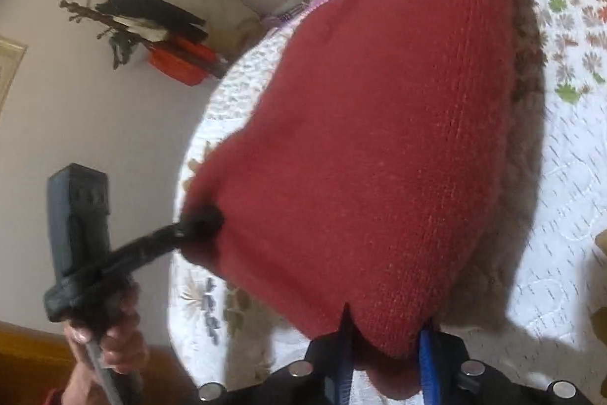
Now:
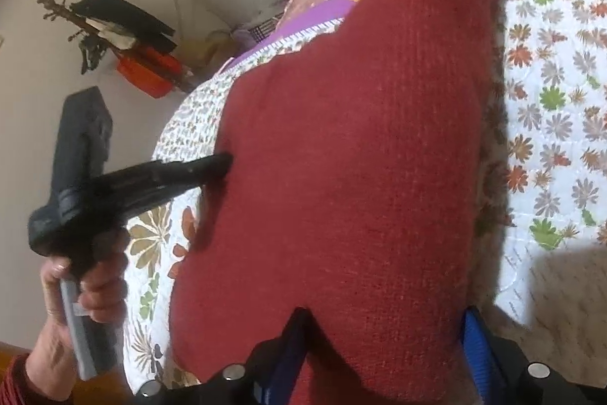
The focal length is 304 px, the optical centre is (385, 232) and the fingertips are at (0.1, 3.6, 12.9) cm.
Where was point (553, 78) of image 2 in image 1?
out of view
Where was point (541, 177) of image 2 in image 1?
[557, 56]
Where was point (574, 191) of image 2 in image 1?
[584, 62]
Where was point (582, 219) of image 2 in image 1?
[593, 79]
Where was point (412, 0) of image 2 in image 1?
out of view
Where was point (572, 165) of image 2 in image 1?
[579, 45]
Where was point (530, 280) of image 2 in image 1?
[562, 125]
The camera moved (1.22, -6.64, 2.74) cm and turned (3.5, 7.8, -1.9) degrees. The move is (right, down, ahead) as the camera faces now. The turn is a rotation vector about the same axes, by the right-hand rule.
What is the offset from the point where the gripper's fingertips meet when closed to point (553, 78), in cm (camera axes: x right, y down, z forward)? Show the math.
In image 1: out of view, so can't triangulate
Depth ≈ 12.1 cm
Right of the camera ≈ 8.4 cm
Down from the camera ≈ -7.7 cm
Offset = (right, down, depth) − fingertips = (8.4, -7.7, 12.1) − (0.1, 3.6, 12.9) = (8.3, -11.3, -0.8) cm
Is that point where the fingertips would close? no
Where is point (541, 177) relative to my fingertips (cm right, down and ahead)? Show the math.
In image 1: (557, 56)
Lens distortion: too large to triangulate
Depth ≈ 12.7 cm
Right of the camera ≈ 7.3 cm
Down from the camera ≈ -2.6 cm
Offset = (right, down, depth) − fingertips = (7.3, -2.6, 12.7) − (0.1, 3.6, 12.9) = (7.2, -6.2, -0.2) cm
Is that point where the fingertips would close? no
